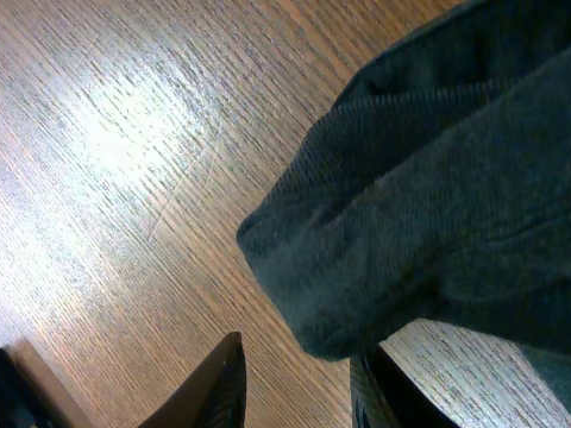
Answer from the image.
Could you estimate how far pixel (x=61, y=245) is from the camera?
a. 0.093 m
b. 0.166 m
b

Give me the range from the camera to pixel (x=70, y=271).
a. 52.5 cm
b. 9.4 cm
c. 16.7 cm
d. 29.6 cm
c

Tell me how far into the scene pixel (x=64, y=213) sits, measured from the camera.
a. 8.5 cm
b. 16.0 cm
b

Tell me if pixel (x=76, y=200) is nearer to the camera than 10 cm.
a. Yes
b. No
b

